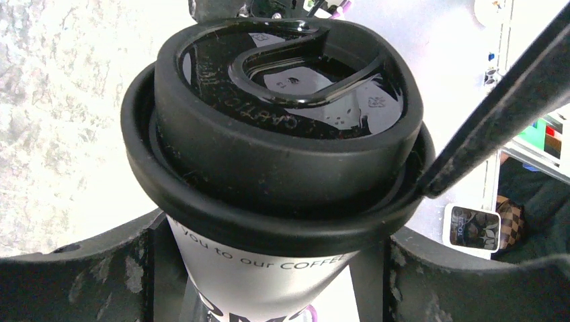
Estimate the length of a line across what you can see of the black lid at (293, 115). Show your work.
Actual size: about 6.3 cm
Edges: (156, 115), (421, 115)
Apparent size = 421 - 156 = 265 px
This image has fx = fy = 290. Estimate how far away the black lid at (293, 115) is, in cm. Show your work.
Depth = focal length * actual size / apparent size = 290 * 6.3 / 265 = 6.9 cm
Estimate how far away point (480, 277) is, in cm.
4.5
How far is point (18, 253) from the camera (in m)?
0.27
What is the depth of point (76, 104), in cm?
29.7
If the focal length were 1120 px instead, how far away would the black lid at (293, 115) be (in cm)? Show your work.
Depth = focal length * actual size / apparent size = 1120 * 6.3 / 265 = 26.6 cm
